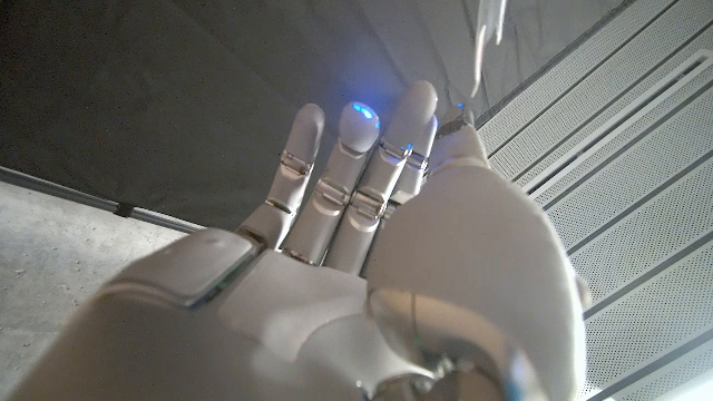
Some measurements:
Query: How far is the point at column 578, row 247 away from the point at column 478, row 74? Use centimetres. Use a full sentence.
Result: The vector from the point at column 578, row 247 to the point at column 478, row 74 has a length of 96.1 cm.
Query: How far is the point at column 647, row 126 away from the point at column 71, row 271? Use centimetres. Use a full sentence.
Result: The vector from the point at column 647, row 126 to the point at column 71, row 271 has a length of 201.1 cm.
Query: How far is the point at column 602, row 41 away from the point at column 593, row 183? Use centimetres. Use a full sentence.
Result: The vector from the point at column 602, row 41 to the point at column 593, row 183 has a length of 82.6 cm.
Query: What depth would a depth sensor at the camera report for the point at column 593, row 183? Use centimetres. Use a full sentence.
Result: The point at column 593, row 183 sits 115.5 cm from the camera.
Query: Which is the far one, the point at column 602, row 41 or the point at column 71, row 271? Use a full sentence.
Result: Checking the point at column 602, row 41 against the point at column 71, row 271, the farther from the camera turns out to be the point at column 602, row 41.
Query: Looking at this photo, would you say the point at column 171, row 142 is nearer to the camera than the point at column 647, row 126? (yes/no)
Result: yes
